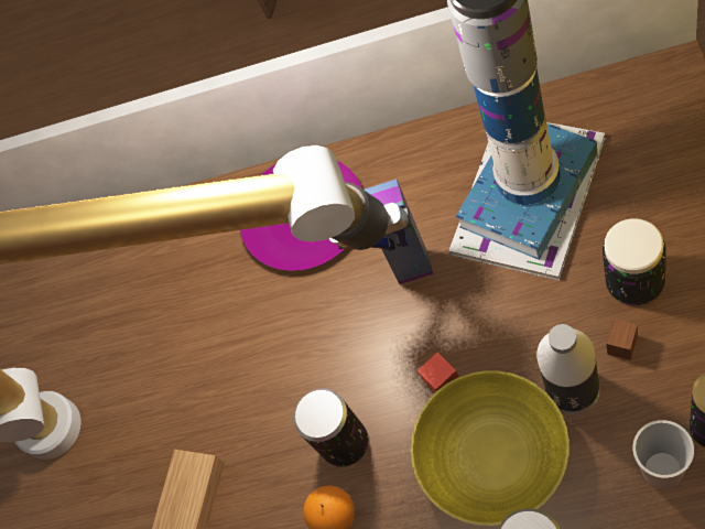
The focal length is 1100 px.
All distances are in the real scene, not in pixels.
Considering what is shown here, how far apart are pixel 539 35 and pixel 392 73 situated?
210 mm

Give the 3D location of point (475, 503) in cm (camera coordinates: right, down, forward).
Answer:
(14.8, 28.7, 132.8)

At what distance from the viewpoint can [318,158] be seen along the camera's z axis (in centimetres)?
112.6

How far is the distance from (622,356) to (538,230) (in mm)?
193

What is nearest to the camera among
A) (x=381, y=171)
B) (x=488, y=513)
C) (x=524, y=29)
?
(x=524, y=29)

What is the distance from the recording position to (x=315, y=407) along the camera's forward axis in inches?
51.69

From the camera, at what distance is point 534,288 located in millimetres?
1442

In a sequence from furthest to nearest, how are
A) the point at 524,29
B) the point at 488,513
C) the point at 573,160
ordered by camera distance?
1. the point at 573,160
2. the point at 488,513
3. the point at 524,29

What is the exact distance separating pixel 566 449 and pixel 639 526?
121 mm

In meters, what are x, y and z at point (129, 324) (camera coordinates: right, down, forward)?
(-0.317, 0.085, 1.569)

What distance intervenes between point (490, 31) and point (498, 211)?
1.230 ft

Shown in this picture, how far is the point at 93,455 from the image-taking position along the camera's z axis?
4.903 ft

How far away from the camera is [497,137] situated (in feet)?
4.31

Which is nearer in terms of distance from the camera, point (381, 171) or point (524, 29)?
point (524, 29)

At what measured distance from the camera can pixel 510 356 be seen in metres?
1.41

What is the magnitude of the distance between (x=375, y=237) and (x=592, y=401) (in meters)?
0.35

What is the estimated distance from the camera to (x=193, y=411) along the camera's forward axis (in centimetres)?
148.6

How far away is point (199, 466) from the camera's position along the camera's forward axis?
1413mm

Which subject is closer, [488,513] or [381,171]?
[488,513]

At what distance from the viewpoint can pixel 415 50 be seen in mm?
1518

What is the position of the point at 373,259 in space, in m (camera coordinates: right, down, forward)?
(0.030, -0.007, 1.517)

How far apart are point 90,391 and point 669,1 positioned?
0.96 m
